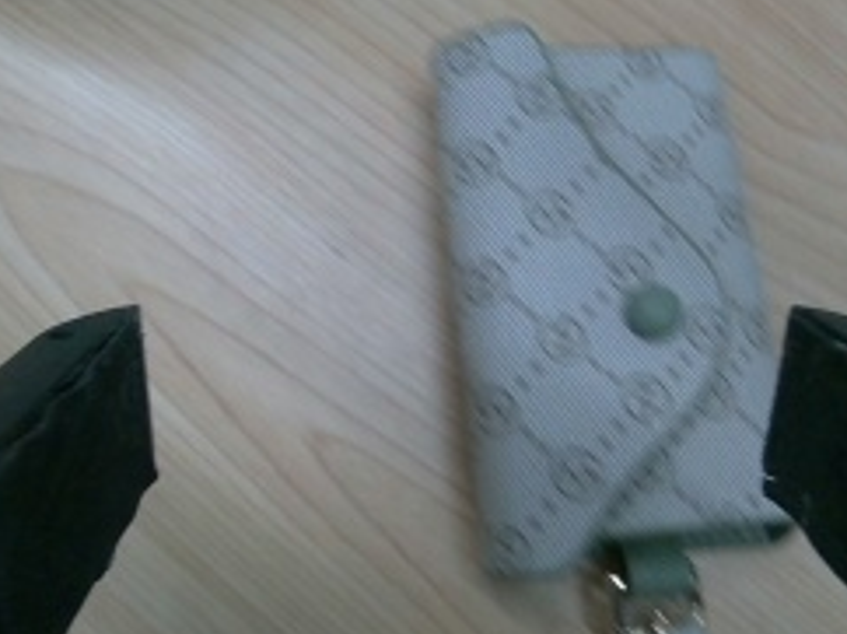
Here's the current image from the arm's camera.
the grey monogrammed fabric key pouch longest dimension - 0.096 m
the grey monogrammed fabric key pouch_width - 0.059 m
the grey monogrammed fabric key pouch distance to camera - 0.135 m
